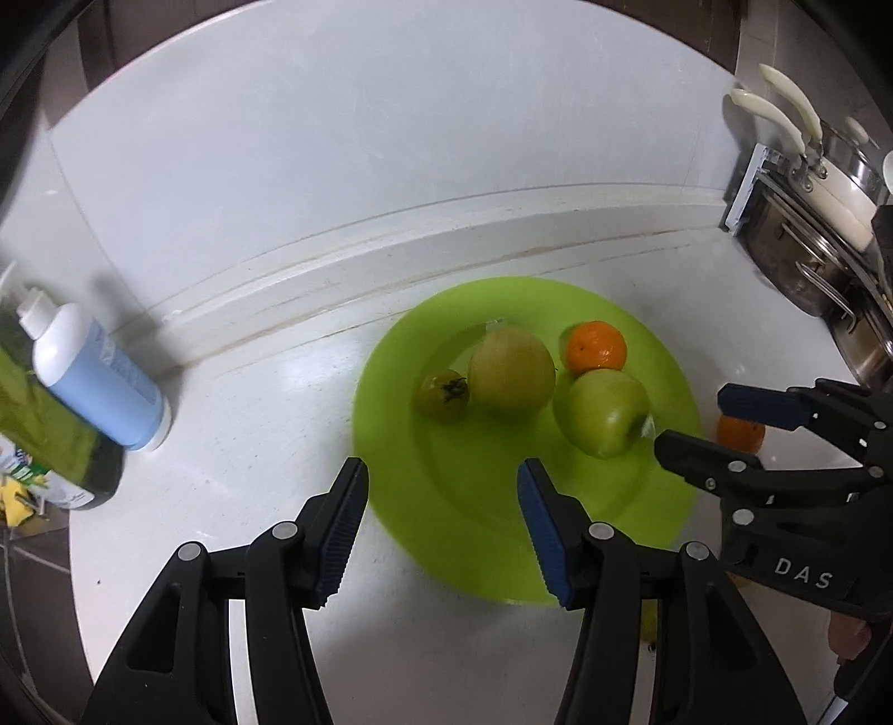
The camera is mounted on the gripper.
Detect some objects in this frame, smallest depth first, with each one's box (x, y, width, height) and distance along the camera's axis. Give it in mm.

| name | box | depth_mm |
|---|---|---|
| green apple | [554, 369, 96, 89] | 160 |
| green plate | [353, 277, 348, 326] | 176 |
| green apple | [468, 327, 88, 90] | 181 |
| green tomato | [413, 369, 56, 54] | 186 |

